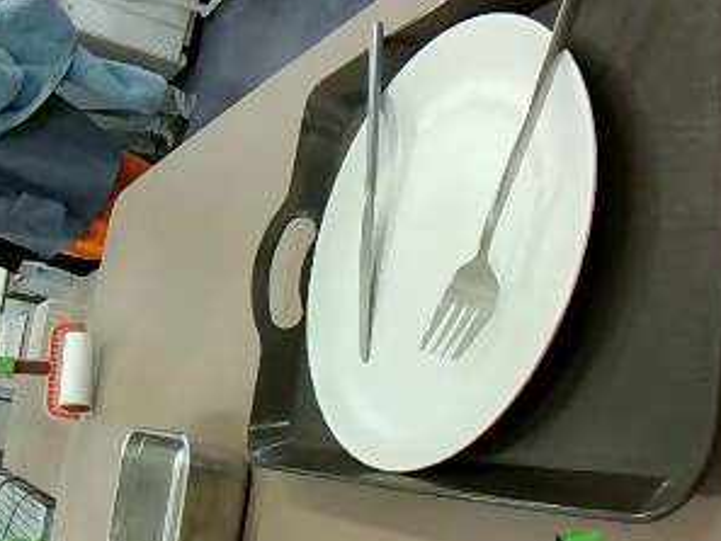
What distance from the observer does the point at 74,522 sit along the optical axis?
3.569 ft

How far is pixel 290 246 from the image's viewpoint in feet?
2.215

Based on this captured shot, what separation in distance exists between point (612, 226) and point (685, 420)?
10.0 centimetres

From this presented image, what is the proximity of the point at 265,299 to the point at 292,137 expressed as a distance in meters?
0.177

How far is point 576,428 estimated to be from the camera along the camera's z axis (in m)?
0.376

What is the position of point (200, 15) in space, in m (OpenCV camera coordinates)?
(-0.826, -1.341, 4.451)

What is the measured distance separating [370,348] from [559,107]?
0.628ft

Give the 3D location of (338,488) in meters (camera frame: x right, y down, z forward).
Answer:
(-0.013, 0.137, 0.543)

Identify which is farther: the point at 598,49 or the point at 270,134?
the point at 270,134

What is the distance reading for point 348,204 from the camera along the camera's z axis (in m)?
0.577

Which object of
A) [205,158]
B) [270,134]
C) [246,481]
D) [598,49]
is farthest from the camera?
[205,158]

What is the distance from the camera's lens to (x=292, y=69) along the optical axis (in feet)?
2.629

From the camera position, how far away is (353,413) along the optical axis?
1.661 ft

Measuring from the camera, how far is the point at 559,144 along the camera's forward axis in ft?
1.318

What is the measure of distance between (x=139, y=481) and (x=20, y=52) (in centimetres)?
156.6

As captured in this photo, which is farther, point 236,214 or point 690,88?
point 236,214

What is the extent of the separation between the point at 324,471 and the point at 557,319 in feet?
0.679

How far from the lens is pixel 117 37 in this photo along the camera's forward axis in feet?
14.083

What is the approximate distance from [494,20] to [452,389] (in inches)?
8.15

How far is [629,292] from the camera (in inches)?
14.50

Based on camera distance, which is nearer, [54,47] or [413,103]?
[413,103]

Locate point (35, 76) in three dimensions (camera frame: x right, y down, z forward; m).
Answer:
(-0.781, -0.478, 2.007)

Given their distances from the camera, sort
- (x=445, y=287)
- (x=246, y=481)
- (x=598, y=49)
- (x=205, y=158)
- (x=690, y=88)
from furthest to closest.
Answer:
(x=205, y=158) → (x=246, y=481) → (x=445, y=287) → (x=598, y=49) → (x=690, y=88)
